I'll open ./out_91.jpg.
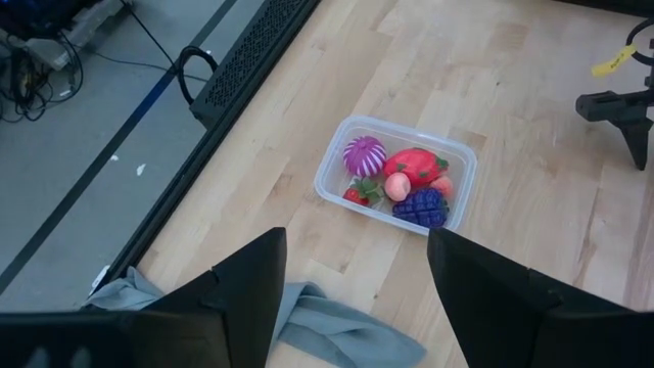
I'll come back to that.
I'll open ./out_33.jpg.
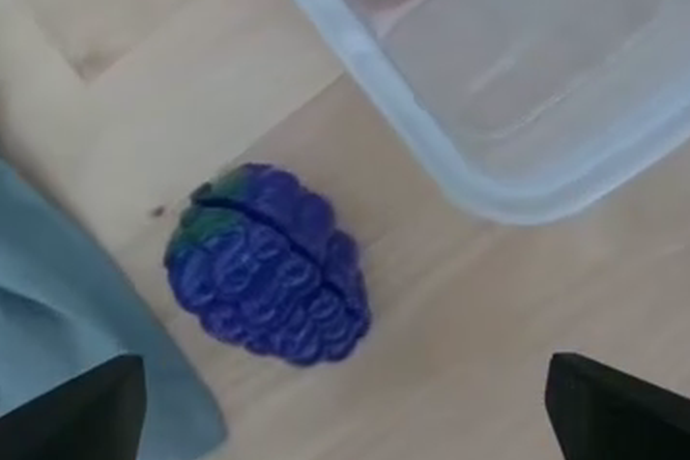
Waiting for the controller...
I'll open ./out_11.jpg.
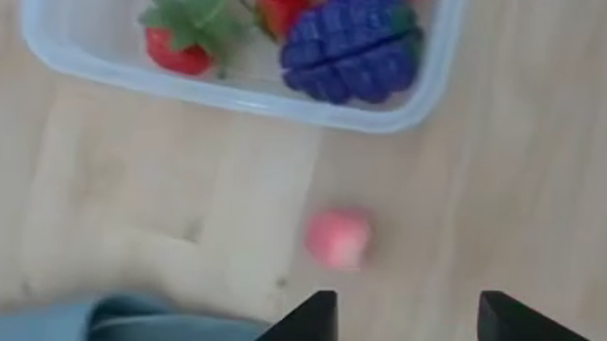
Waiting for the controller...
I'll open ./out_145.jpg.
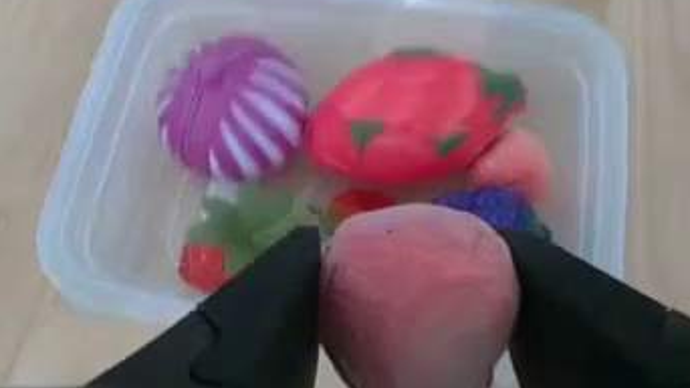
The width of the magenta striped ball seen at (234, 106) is 5.2 cm.
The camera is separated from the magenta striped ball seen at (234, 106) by 22.1 cm.
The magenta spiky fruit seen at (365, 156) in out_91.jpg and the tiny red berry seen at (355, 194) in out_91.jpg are 5.0 cm apart.
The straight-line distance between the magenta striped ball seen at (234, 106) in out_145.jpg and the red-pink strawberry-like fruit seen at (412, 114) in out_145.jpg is 6.0 cm.
